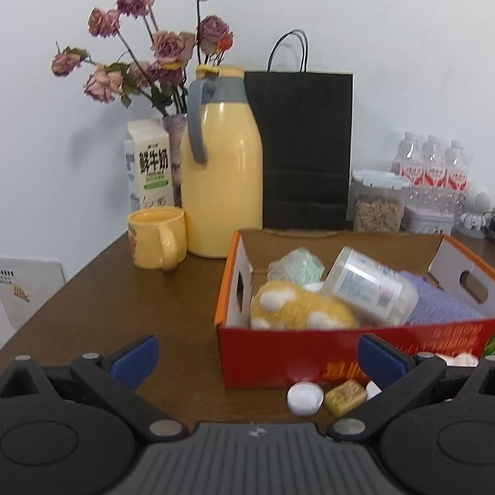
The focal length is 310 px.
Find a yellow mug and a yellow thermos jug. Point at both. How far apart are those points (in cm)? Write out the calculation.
Yellow mug: at (156, 237), depth: about 44.8 cm
Yellow thermos jug: at (220, 176), depth: about 46.1 cm
Offset across the image: about 13.3 cm
Depth offset = 46.1 - 44.8 = 1.3 cm
Total distance = sqrt(offset across the image^2 + depth offset^2) = sqrt(13.3^2 + 1.3^2) = 13.4 cm
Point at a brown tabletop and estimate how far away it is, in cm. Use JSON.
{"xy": [101, 314], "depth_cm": 36.0}
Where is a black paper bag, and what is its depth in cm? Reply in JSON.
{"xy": [304, 147], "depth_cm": 56.9}
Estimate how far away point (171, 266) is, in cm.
43.9
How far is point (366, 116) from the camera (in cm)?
62.8
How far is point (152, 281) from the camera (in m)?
0.440
